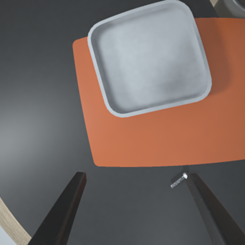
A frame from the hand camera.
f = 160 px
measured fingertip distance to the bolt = 277 millimeters.
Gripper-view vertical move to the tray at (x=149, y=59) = Up.
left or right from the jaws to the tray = Right.
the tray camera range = 304 millimeters.
